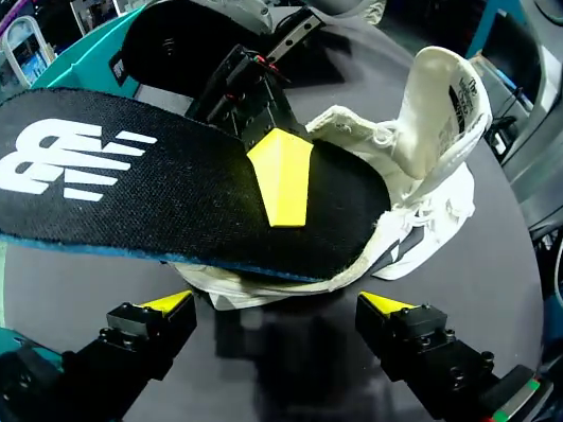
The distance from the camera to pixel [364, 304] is 9.7 cm.
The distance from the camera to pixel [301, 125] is 10.1 cm.
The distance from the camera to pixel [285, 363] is 15.4 cm.
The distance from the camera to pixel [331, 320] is 17.0 cm.
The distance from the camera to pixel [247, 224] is 8.2 cm.
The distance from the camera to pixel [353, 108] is 27.8 cm.
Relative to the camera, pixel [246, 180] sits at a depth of 8.9 cm.
